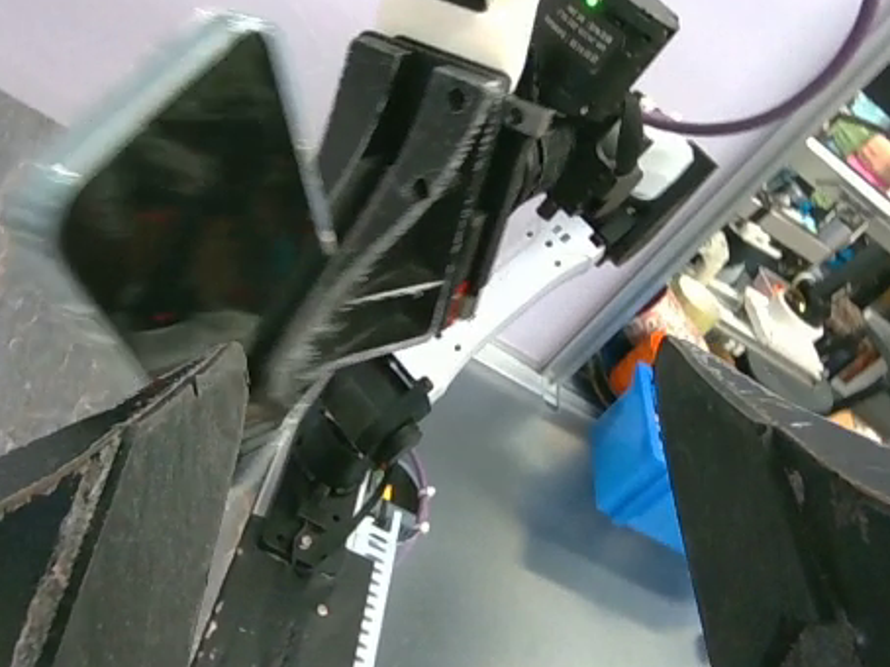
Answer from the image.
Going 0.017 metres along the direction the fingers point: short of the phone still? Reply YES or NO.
YES
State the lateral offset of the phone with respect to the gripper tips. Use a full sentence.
I need to move sideways to line up with the phone, and the move is 0.063 metres left.
